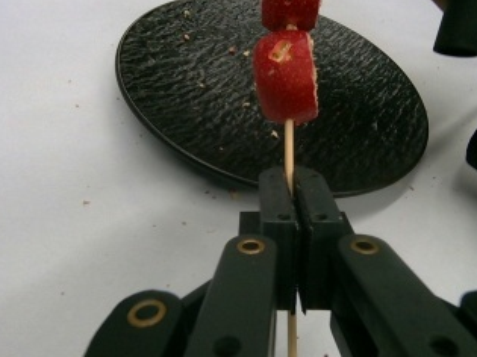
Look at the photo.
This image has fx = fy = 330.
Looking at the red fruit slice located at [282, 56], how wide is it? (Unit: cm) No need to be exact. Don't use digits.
Two centimetres
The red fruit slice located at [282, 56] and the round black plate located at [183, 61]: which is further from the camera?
The round black plate
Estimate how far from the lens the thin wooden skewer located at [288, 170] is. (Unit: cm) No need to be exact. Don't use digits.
Ten centimetres
